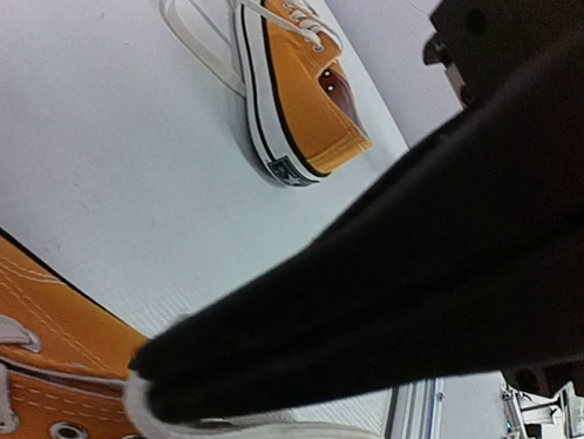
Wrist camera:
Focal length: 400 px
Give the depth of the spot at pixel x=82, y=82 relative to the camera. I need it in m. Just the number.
0.176

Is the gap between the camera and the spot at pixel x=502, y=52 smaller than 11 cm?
yes

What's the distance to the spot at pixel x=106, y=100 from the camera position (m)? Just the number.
0.186

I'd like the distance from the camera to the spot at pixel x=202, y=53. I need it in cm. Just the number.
26.8

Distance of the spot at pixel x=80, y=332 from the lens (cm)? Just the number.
10.3

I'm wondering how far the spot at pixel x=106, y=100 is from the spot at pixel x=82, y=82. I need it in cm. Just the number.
1.6

